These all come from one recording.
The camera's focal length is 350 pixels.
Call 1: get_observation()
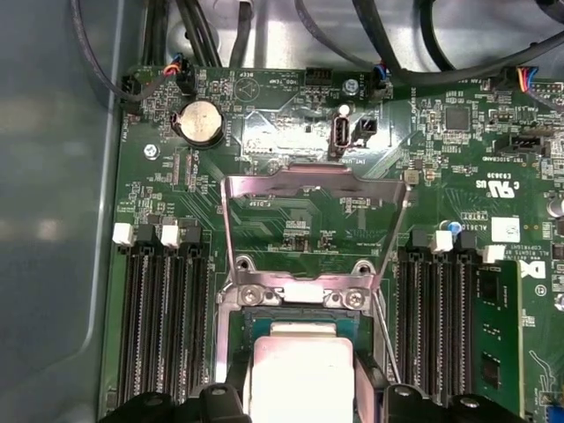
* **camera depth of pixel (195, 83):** 170 millimeters
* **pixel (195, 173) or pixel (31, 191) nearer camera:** pixel (31, 191)
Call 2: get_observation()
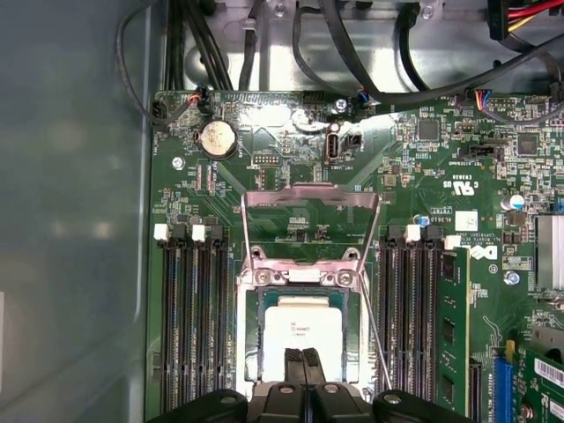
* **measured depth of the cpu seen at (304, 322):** 192 millimeters
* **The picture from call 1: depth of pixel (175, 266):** 158 millimeters
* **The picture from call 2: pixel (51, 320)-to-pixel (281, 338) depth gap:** 69 millimeters
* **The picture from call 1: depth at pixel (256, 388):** 145 millimeters
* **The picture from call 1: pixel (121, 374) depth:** 155 millimeters
